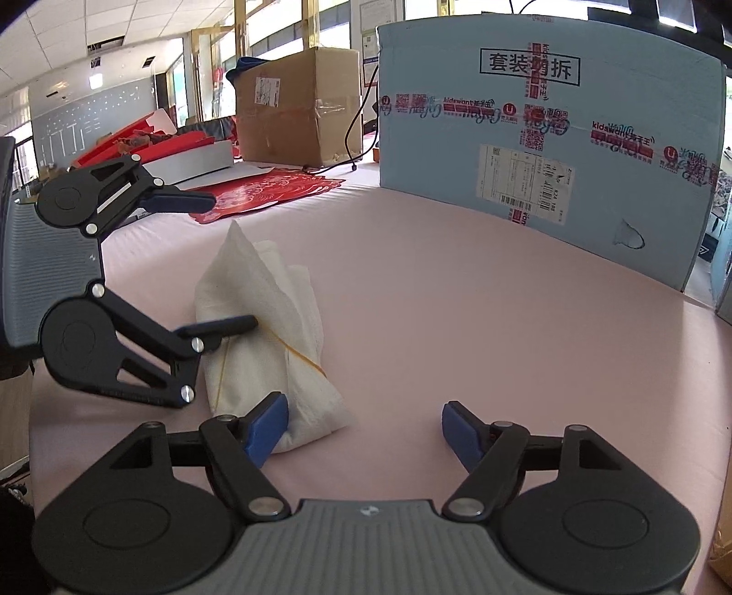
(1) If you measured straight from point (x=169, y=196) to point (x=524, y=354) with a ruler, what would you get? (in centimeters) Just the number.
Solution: 26.2
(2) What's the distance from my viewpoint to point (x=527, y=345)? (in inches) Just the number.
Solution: 8.3
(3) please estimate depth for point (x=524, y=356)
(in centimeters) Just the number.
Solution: 20.2
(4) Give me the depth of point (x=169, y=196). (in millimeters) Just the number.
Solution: 196
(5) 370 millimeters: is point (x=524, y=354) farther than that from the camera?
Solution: no
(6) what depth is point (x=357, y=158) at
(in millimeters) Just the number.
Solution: 744
